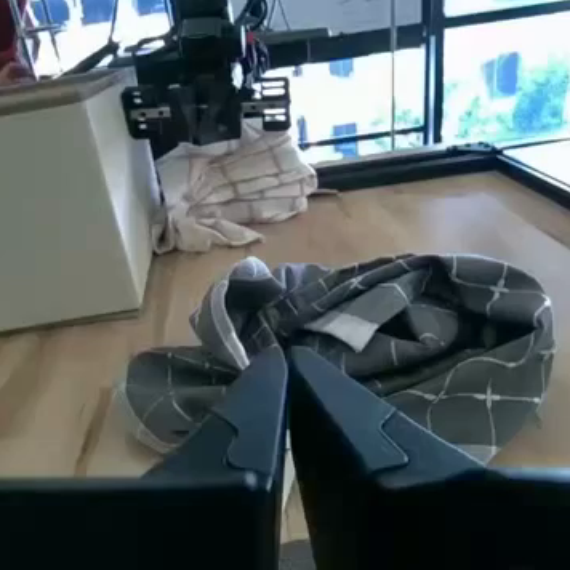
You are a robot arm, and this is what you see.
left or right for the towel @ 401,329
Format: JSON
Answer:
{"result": "right"}
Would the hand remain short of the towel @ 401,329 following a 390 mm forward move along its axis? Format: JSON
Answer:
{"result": false}
